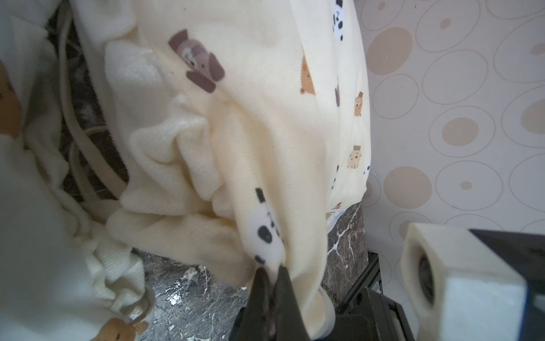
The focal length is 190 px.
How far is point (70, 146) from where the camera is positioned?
14.0cm

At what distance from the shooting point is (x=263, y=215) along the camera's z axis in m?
0.082

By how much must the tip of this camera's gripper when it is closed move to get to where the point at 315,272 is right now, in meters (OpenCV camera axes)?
(0.024, 0.001, 0.006)

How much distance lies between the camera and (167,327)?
181 millimetres

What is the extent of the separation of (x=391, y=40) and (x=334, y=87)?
1.549 feet

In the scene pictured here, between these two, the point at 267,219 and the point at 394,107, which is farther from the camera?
the point at 394,107

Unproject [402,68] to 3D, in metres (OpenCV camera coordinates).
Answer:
(0.328, -0.236, 0.476)

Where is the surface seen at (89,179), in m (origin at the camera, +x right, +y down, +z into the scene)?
(-0.139, 0.007, 0.146)

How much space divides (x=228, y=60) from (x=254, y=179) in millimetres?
53

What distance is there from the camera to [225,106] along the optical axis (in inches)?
3.56

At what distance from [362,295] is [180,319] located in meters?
0.174

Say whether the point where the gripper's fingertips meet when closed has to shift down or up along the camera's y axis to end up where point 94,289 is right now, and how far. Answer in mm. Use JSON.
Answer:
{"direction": "down", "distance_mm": 22}

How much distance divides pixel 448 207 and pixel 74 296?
0.625m

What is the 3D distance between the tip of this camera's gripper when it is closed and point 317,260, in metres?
0.027

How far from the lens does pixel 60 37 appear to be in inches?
5.43

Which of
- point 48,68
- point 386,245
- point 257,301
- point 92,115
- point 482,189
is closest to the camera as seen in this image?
point 257,301

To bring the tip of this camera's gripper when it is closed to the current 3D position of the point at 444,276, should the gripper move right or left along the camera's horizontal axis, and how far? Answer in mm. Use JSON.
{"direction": "right", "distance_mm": 58}

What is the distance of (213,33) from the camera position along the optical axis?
0.288 ft

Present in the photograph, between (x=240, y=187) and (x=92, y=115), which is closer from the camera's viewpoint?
(x=240, y=187)

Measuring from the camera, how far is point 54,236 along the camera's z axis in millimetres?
98

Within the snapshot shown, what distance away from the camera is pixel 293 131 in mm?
99

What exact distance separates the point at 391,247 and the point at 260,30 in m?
0.625

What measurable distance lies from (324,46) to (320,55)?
1.2cm

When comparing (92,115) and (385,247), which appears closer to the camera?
(92,115)

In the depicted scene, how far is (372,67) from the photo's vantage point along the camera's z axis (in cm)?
52.3

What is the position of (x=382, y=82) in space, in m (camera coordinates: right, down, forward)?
(0.299, -0.220, 0.511)

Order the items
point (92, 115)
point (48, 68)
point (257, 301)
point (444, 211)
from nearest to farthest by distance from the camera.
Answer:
point (257, 301), point (48, 68), point (92, 115), point (444, 211)
